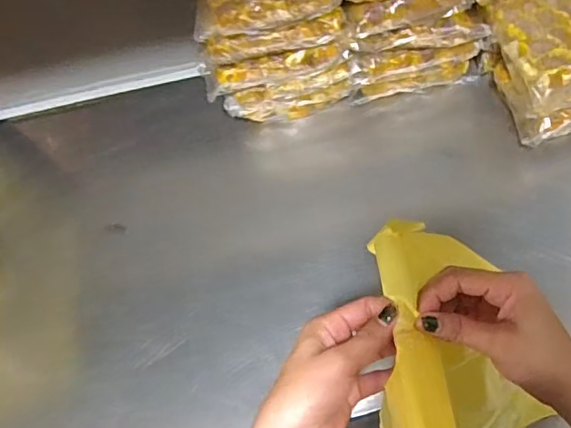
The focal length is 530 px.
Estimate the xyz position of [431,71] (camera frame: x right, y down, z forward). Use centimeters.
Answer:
(18.5, -17.8, 63.6)

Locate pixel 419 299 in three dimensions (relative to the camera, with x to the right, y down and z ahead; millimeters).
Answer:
(94, 58, 349)

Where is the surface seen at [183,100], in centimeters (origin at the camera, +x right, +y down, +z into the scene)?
(-12.3, -14.7, 72.2)

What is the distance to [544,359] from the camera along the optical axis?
308 mm

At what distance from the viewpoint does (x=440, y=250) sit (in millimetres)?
427

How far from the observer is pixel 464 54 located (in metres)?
0.625

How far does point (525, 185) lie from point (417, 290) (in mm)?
322

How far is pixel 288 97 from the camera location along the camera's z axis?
0.661 meters

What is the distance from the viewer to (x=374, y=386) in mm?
364

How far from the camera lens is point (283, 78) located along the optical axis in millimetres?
630

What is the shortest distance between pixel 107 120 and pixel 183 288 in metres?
0.270

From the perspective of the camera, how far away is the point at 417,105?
0.671 metres

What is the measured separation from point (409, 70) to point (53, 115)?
1.524 ft

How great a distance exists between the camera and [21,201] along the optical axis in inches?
28.24

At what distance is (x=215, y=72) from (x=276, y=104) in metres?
0.083

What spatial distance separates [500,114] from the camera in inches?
24.93

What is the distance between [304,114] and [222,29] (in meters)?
0.162

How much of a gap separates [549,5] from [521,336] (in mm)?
387
